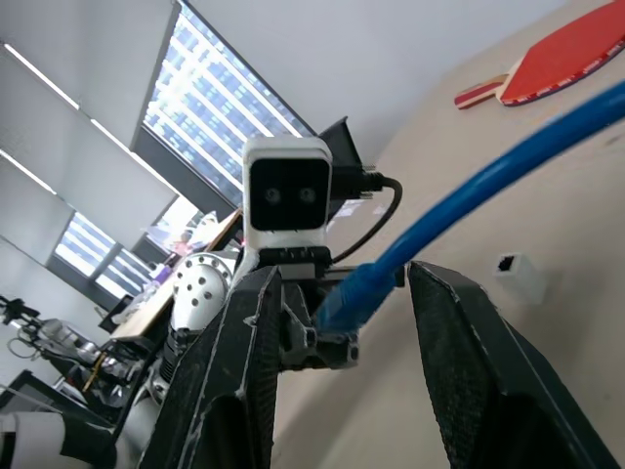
For a 0.05 metres opening, is the white coupler @ column 518, row 276 narrow enough? Write 1 for yes and 0 for no. Answer: 1
What would the white coupler @ column 518, row 276 measure tip to tip, in meters? Digits only. Answer: 0.038
The white coupler @ column 518, row 276 — depth, in meters? Digits only. Answer: 0.250
